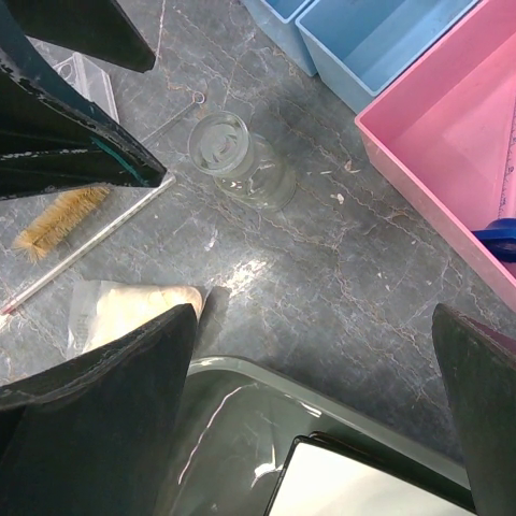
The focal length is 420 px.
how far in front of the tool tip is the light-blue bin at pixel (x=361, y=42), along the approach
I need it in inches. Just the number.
9.8
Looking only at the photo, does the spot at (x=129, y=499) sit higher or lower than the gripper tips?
lower
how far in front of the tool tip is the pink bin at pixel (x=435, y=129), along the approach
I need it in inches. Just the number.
7.1
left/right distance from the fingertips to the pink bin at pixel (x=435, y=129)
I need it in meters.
0.086 to the right
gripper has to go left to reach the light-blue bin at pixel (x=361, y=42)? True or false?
false
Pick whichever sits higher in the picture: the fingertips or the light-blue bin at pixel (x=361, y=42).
the light-blue bin at pixel (x=361, y=42)
